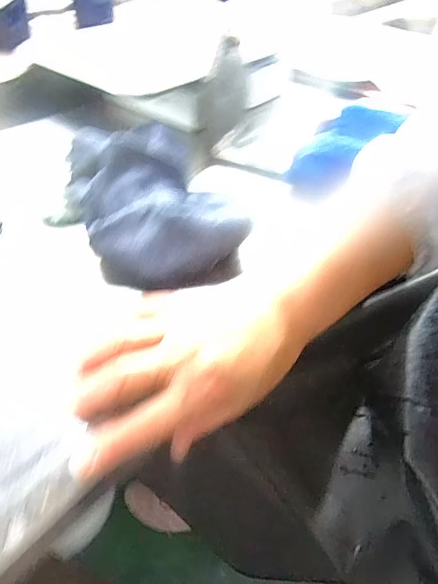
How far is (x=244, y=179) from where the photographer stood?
1.568 ft

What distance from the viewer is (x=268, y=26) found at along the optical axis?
1.251 metres

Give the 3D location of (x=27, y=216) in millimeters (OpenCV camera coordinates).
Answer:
(-181, -71, 393)

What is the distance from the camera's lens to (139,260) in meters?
0.331

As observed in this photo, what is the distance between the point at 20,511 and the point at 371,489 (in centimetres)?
32.7

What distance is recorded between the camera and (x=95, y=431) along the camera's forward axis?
0.238 m

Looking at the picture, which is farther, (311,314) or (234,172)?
(234,172)

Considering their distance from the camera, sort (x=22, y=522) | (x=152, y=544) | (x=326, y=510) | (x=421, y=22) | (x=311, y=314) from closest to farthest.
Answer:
(x=22, y=522) < (x=311, y=314) < (x=326, y=510) < (x=152, y=544) < (x=421, y=22)

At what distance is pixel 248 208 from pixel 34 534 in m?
0.383

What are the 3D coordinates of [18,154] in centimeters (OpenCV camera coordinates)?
(-23.0, -15.8, 47.7)

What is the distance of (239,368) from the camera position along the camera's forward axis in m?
0.253

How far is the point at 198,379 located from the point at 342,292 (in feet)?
0.371

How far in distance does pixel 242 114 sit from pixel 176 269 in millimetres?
355

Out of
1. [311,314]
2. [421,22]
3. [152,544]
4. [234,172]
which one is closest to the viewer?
[311,314]

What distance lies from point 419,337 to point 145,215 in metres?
0.272

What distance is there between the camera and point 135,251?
330 mm

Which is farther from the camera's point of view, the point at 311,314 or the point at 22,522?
the point at 311,314

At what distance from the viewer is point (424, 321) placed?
15.30 inches

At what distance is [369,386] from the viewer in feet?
1.541

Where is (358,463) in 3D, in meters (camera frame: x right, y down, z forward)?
(0.140, 0.172, 0.416)

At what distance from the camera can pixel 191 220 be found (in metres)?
0.346

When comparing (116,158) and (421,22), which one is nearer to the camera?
(116,158)
